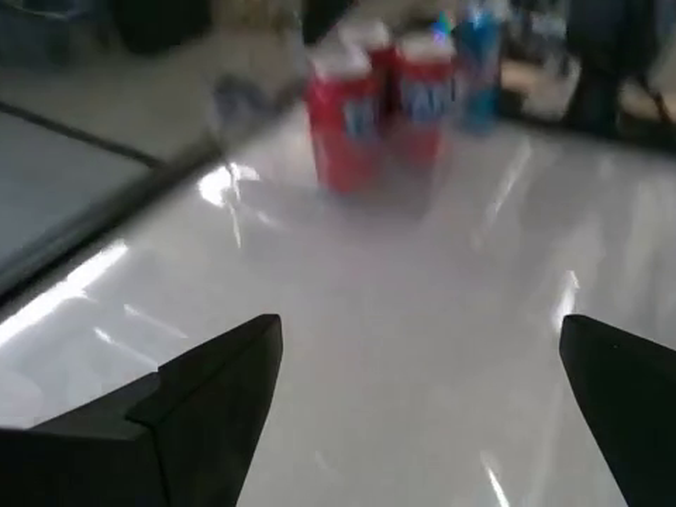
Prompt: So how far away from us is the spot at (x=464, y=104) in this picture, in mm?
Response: About 545 millimeters

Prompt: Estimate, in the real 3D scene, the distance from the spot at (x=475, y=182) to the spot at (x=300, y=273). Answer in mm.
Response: About 220 millimeters

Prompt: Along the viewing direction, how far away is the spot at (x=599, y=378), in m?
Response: About 0.086 meters

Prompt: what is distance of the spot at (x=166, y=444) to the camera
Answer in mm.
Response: About 64 millimeters

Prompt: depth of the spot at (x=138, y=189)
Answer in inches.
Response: About 19.3 inches

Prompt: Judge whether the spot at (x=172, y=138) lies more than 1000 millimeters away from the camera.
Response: Yes

